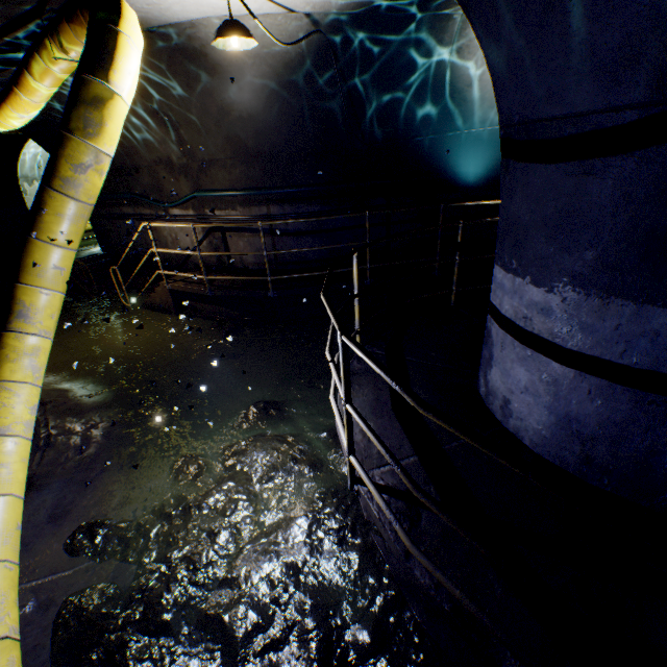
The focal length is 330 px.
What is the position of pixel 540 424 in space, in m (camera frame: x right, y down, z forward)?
(1.54, 0.68, 2.48)

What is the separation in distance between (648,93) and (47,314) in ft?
14.6

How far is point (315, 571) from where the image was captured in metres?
2.62

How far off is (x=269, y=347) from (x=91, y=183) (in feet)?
12.5

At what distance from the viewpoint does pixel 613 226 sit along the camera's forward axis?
1728 millimetres

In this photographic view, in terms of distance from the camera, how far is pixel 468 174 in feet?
22.8

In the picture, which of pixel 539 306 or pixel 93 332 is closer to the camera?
pixel 539 306

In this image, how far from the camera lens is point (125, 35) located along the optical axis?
2.98 m

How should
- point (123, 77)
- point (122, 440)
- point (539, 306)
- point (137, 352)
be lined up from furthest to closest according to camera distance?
point (137, 352), point (122, 440), point (123, 77), point (539, 306)

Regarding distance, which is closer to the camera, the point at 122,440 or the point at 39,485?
the point at 39,485

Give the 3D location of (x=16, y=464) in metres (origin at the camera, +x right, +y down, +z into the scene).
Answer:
(-2.50, 1.03, 2.62)

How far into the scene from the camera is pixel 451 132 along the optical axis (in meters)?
6.46

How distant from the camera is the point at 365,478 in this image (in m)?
2.16

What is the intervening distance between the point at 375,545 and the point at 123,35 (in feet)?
16.2

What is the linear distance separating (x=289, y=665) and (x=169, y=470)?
7.54ft

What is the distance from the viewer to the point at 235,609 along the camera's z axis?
2439 mm

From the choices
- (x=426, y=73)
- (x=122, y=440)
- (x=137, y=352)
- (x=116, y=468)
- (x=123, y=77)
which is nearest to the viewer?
(x=123, y=77)

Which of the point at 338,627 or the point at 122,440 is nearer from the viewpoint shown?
the point at 338,627

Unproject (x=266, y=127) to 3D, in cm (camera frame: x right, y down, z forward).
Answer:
(-120, -368, 596)

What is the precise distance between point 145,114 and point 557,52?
7.29m

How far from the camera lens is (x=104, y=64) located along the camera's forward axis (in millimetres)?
2871

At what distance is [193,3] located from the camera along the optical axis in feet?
12.2

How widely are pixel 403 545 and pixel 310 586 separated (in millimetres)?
996
